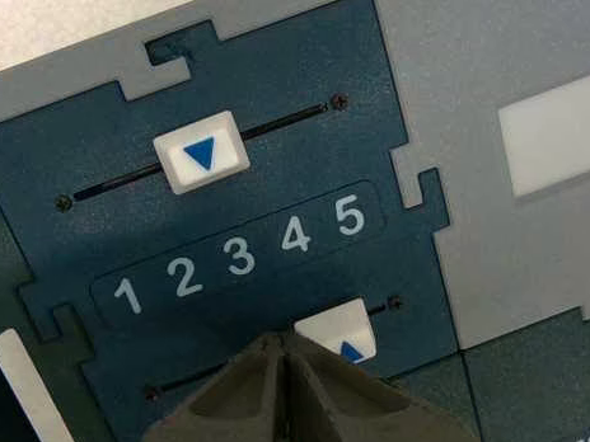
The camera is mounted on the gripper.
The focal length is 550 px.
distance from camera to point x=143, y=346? 0.139 m.
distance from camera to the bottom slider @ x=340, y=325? 0.144 m.
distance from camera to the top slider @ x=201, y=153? 0.117 m.
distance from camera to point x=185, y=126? 0.131 m.
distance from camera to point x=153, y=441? 0.076 m.
